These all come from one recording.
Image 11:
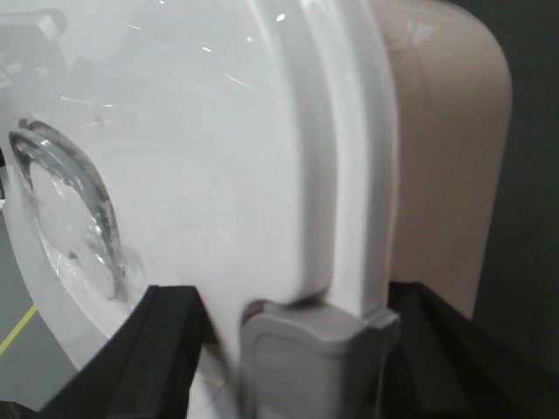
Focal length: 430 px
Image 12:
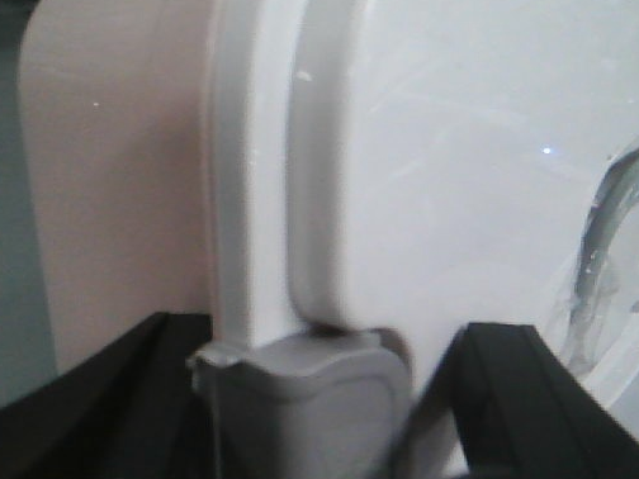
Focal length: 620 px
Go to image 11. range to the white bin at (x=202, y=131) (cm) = 9.5
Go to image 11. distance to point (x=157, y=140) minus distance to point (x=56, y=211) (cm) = -7.9
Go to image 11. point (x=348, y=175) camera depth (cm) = 7.9
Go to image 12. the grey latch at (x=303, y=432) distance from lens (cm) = 8.7
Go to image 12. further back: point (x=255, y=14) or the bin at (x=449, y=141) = bin at (x=449, y=141)
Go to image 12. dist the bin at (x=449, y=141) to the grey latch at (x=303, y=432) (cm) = 4.9
